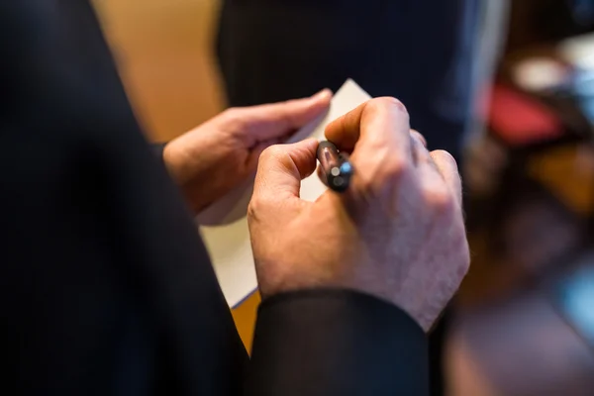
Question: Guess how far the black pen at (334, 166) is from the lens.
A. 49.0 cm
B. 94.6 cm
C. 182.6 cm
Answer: A

